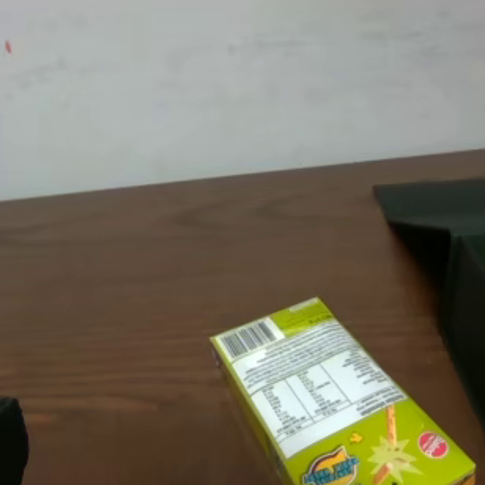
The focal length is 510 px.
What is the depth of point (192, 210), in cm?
54.9
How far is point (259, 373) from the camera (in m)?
0.29
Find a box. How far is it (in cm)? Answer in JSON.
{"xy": [372, 466], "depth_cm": 24.1}
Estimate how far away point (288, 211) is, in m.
0.53
